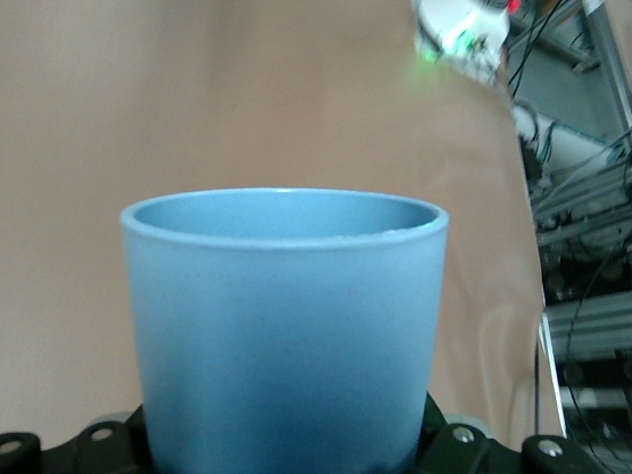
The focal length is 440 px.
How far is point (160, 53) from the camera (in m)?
0.631
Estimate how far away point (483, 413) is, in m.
0.670
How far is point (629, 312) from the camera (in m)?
1.476
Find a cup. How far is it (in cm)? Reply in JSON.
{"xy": [287, 302], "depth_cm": 7.6}
